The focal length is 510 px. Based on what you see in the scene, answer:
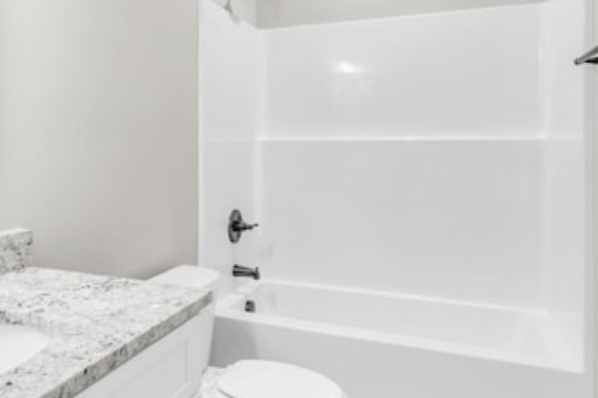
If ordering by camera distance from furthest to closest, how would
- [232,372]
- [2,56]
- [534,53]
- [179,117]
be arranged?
[534,53] → [179,117] → [232,372] → [2,56]

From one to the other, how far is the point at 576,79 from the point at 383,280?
4.55 feet

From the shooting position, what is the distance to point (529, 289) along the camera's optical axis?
2.79 metres

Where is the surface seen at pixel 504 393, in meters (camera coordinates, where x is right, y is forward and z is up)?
(0.72, 2.07, -0.69)

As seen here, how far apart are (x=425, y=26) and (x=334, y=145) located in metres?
0.81

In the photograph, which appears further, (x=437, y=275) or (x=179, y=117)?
(x=437, y=275)

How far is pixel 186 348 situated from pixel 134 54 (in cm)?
120

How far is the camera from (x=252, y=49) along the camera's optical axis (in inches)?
118

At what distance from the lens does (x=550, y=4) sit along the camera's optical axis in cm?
262

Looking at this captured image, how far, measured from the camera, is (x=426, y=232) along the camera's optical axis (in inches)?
114

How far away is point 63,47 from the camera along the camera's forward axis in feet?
4.78

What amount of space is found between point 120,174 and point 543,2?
2.28 meters

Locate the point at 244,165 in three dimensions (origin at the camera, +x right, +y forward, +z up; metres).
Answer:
(-0.33, 2.92, 0.20)

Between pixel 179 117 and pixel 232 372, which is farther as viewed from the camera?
pixel 179 117

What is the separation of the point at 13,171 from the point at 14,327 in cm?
52

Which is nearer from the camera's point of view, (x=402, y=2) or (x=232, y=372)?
(x=232, y=372)

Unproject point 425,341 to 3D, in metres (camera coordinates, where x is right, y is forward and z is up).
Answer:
(0.48, 2.19, -0.55)

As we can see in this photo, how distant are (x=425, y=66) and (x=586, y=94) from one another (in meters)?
1.01

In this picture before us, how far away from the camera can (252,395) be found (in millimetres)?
1699

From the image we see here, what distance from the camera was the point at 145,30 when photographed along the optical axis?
189cm

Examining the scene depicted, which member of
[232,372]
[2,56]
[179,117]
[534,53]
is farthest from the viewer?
[534,53]

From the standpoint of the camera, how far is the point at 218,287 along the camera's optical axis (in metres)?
2.47

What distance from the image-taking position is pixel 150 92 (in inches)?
76.5
